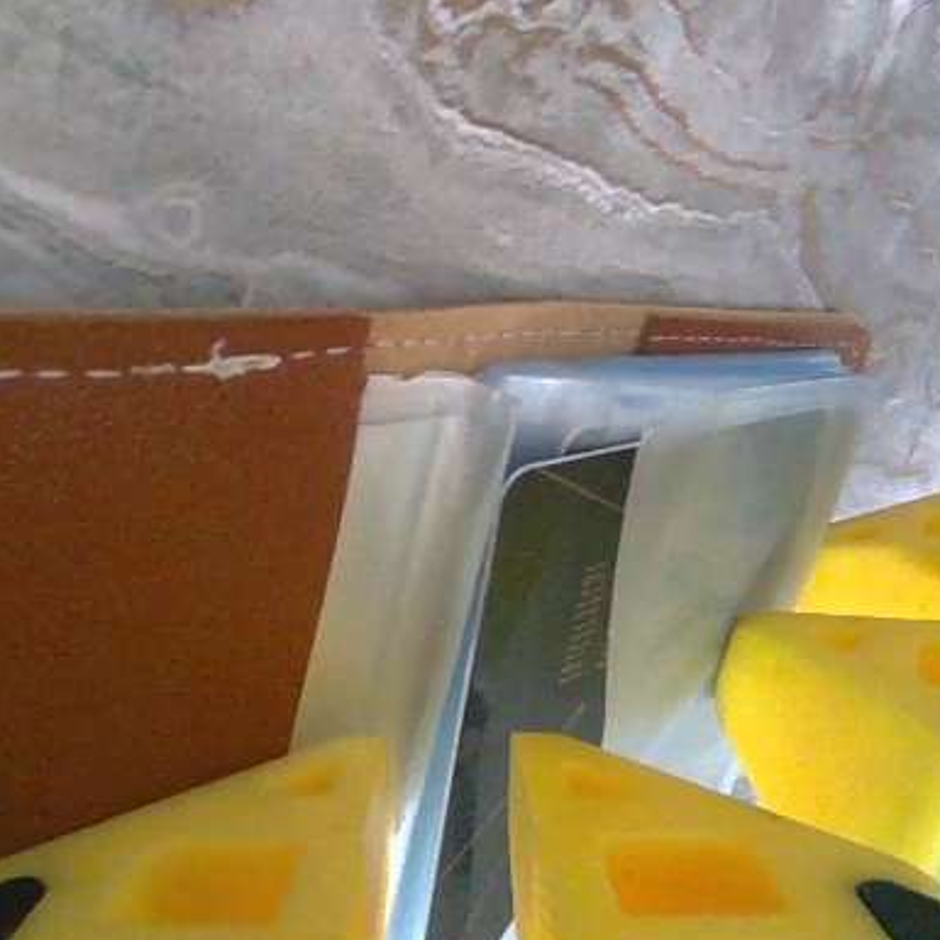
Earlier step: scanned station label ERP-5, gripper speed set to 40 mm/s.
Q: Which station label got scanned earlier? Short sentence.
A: The scanned station label was ERP-5.
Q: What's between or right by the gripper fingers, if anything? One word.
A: Card
Q: Along the hand's own axes, what displacement gets it to the brown card holder located at [13, 574]? (in cm) Roughly is fine. Number only. Use signs: + is right and up and forward.
A: (-3, 4, -2)
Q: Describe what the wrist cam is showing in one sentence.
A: Yellow gripper fingers are over an open brown card holder with clear plastic sleeves and a dark card inside, lying on a grey marbled surface.
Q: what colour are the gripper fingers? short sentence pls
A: The gripper fingers are yellow.
